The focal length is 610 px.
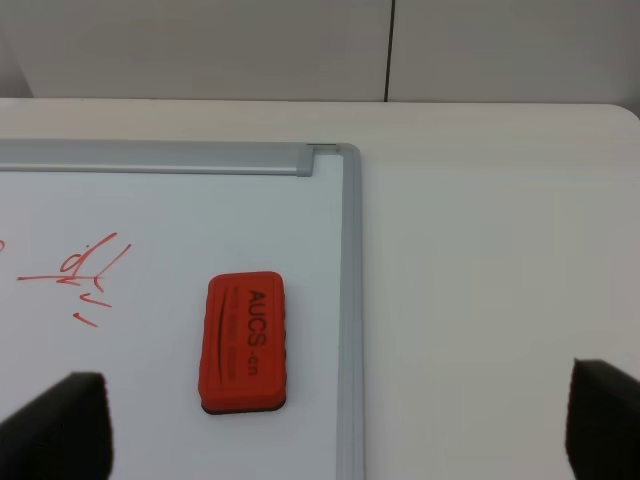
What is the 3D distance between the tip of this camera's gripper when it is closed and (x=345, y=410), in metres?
0.294

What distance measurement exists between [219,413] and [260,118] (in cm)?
34.6

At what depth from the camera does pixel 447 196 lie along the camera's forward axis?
0.553 metres

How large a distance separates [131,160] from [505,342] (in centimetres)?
37.7

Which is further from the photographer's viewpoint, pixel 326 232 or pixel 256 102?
pixel 256 102

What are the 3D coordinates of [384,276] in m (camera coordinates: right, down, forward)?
(0.050, 0.028, 0.487)

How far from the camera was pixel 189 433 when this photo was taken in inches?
15.62

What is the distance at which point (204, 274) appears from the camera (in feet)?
1.606

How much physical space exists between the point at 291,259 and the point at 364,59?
0.252 meters

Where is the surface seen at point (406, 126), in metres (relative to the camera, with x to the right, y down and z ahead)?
(0.087, -0.119, 0.631)

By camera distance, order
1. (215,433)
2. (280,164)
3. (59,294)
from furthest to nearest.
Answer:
(280,164)
(59,294)
(215,433)

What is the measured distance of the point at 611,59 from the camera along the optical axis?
622 millimetres

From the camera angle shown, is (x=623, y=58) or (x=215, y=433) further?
(x=623, y=58)

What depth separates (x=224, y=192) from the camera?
55.7cm

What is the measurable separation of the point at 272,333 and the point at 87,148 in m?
0.305

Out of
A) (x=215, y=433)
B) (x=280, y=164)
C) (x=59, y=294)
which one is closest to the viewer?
(x=215, y=433)

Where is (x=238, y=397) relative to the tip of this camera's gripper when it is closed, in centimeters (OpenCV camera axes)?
(-5.6, 7.0, 27.2)

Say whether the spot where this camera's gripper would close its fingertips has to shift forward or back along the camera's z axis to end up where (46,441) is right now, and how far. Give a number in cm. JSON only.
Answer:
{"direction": "back", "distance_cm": 2.7}

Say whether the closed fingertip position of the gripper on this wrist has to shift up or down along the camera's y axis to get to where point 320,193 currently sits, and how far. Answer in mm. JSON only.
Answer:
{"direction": "up", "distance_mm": 74}

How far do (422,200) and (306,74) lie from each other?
0.201 metres

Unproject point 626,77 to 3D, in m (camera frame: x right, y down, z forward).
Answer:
(0.314, -0.170, 0.637)

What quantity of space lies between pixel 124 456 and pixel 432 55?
46.8 cm

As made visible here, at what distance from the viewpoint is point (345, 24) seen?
0.605m

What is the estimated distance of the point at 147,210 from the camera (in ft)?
1.780

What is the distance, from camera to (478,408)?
0.407 m

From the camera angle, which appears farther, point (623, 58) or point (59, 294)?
point (623, 58)

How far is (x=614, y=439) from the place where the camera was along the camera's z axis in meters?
0.103
